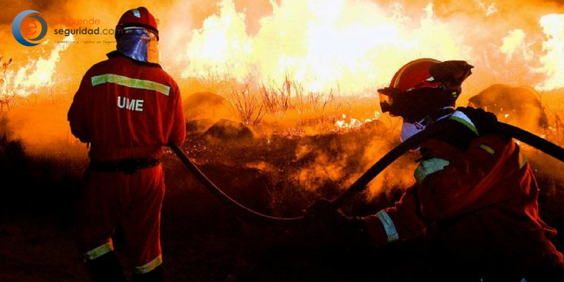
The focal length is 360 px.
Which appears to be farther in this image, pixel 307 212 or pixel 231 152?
pixel 231 152

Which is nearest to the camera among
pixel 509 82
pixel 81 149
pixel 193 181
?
pixel 193 181

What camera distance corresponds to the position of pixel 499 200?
1970 mm

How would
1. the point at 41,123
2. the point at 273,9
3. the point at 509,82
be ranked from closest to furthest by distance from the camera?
the point at 41,123, the point at 509,82, the point at 273,9

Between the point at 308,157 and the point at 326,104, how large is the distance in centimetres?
614

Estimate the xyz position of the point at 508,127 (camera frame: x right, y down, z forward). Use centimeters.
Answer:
(129, -7, 204)

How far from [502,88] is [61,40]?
61.5ft

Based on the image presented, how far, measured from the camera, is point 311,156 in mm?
6633

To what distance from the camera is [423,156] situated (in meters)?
2.10

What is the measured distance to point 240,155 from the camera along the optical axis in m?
7.27

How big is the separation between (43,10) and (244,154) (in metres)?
17.1

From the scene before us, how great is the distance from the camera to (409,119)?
7.91 ft

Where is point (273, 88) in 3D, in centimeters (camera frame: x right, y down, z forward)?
(-31, -192, 1306)

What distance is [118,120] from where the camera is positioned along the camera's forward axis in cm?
284

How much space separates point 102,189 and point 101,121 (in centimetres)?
54

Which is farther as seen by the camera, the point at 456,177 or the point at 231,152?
the point at 231,152

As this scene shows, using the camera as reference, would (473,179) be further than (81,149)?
No

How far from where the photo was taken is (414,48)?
13969 mm

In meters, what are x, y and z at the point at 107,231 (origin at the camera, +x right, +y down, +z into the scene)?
(-1.40, 0.72, 2.88)

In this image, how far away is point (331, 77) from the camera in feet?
45.4

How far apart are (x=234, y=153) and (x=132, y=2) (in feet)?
44.8

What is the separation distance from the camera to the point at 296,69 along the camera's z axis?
1379 centimetres

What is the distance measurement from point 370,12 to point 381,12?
409 mm
